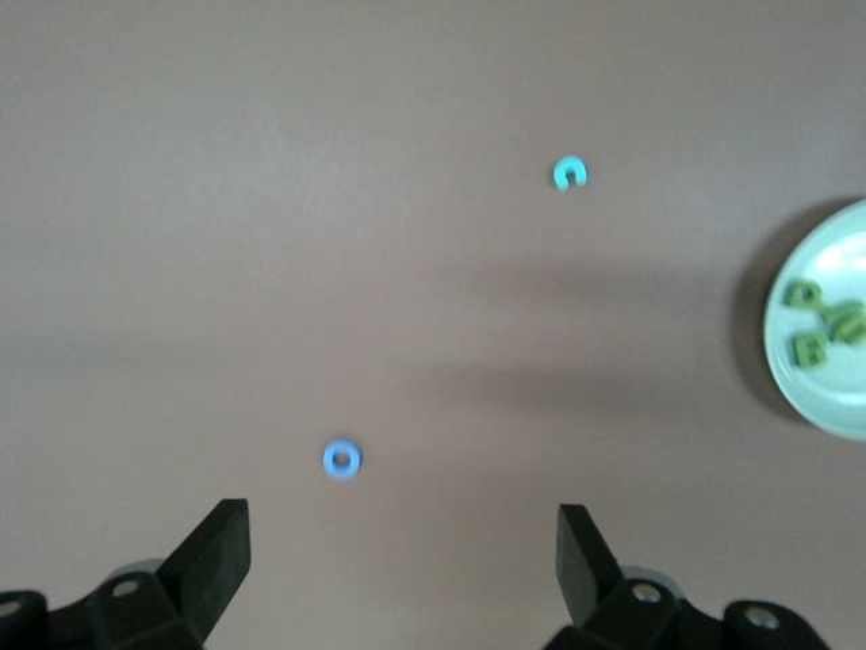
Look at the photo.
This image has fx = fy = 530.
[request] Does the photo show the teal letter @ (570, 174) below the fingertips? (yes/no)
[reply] no
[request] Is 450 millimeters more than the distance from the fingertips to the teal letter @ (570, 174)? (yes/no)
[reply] yes
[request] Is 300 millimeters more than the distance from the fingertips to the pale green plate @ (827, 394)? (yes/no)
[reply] no
